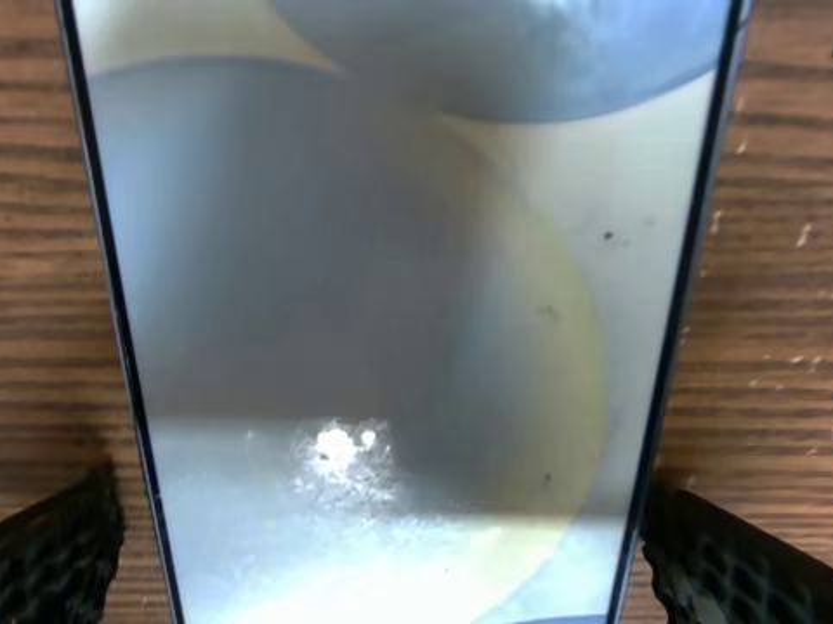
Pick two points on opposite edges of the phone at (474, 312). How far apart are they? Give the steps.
True size ≈ 8.3 cm
Opposite edges: (115, 312), (682, 312)
Size in pixels = 682 - 115 = 567 px
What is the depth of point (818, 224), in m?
0.078
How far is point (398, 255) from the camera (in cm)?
7.9
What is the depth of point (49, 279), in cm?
8.2
